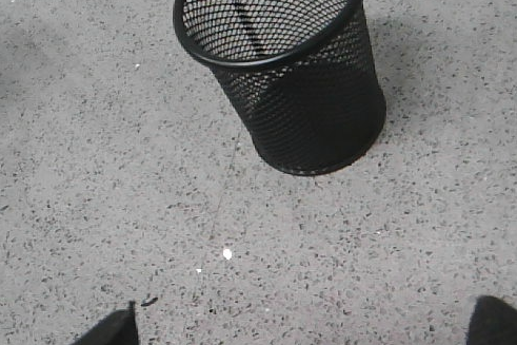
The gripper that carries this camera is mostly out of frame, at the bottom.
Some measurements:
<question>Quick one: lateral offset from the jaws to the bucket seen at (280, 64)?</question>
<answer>0.3 inches to the left, more or less.</answer>
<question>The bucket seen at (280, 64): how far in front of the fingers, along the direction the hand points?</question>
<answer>About 4.5 inches along the axis.</answer>
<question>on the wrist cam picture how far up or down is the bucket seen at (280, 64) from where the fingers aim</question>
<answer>Approximately 2.0 inches up.</answer>
